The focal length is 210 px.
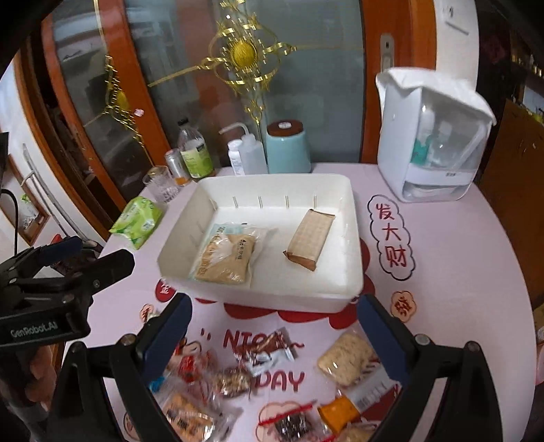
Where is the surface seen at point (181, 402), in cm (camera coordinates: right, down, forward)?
(-12.8, 24.9, 19.0)

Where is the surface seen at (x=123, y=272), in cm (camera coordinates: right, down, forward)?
(-9.8, 3.2, 11.1)

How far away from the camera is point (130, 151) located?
68.5 cm

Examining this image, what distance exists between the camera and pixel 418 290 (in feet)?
0.953

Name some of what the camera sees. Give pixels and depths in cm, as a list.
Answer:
- noodle-like pack [346, 358]: 22.3 cm

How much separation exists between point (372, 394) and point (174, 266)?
14.90 inches

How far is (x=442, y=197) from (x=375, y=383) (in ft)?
1.489

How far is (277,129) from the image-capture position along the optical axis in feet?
1.523

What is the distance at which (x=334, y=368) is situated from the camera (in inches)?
8.53

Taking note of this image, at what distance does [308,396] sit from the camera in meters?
0.215

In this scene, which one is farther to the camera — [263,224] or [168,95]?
[168,95]

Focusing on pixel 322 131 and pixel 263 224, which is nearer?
pixel 263 224

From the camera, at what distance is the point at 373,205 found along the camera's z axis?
44.2 cm

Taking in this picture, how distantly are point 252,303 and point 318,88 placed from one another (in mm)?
518

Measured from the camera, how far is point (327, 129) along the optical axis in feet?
1.797

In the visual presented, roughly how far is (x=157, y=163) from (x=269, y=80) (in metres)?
0.466

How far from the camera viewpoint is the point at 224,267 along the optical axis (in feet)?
1.153

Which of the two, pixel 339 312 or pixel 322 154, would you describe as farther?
pixel 322 154
